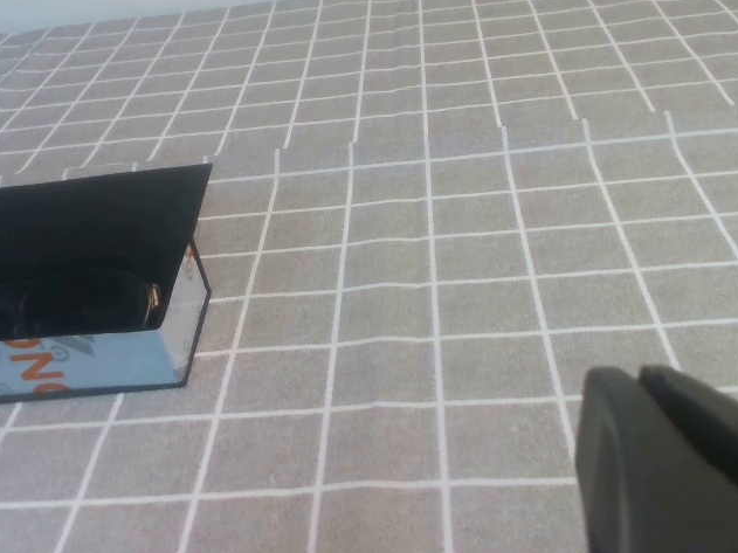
**Question:** Along the viewing direction, how far away is the point at (214, 490) in centimeters? Just the number.
**Answer:** 28.0

**Question:** Tell me how far into the scene the point at (406, 280) sits, measured from the camera. Use centimeters. Just the number.
**Answer:** 36.7

**Question:** Along the viewing direction, how far away is the case seen at (101, 225) in centimeters? Just the number.
**Answer:** 36.3

**Question:** Distance between the case seen at (101, 225) and the point at (406, 280) please
Use centimeters. Just the number.
**Answer:** 16.0

**Question:** Checking: how far is the point at (428, 247) from my camera right now in centimeters? Just the number.
**Answer:** 38.7

